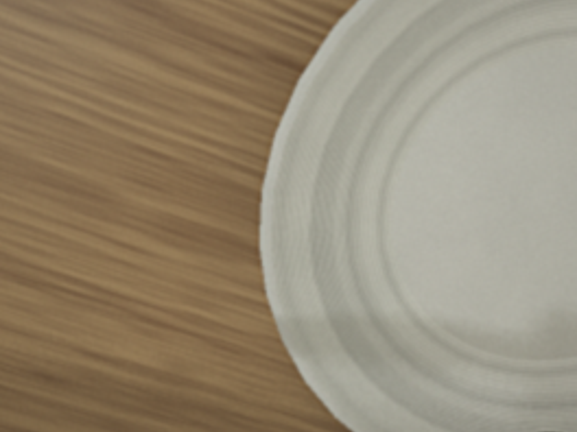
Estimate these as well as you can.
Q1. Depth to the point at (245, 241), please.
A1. ~19.8cm.

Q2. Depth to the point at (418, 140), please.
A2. ~18.0cm.

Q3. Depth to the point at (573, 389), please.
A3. ~20.1cm.

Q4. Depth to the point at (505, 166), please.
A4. ~18.2cm.

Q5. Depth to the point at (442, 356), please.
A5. ~20.0cm.

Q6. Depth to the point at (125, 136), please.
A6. ~18.8cm.

